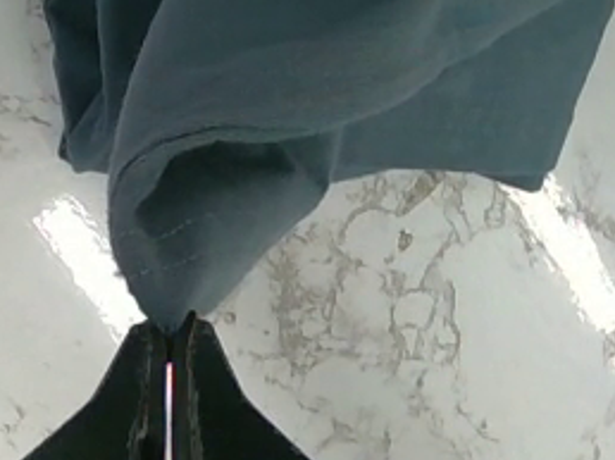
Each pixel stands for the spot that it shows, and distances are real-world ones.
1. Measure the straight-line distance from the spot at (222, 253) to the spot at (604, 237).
9.3 in.
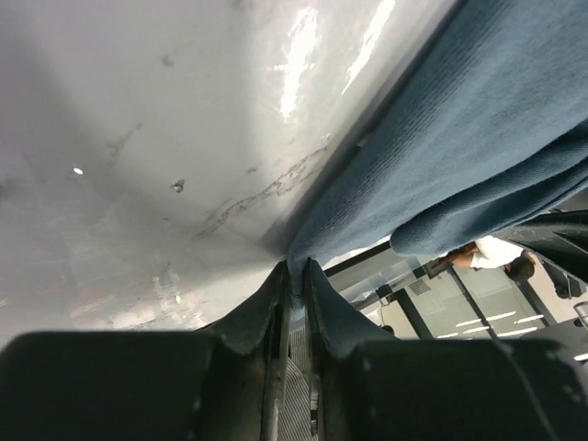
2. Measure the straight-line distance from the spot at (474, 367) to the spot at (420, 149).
2.6 in.
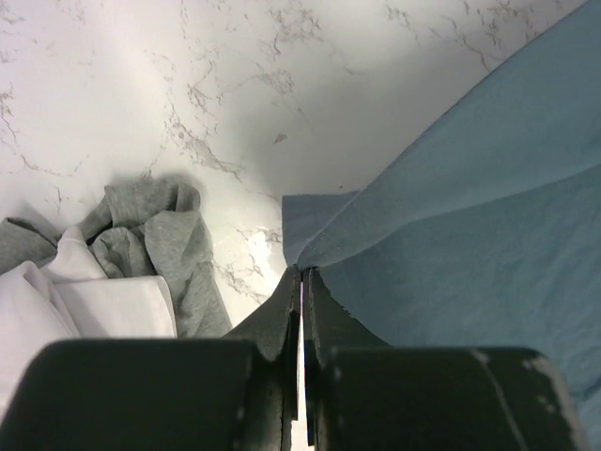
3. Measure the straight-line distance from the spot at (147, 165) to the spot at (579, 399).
16.4 in.
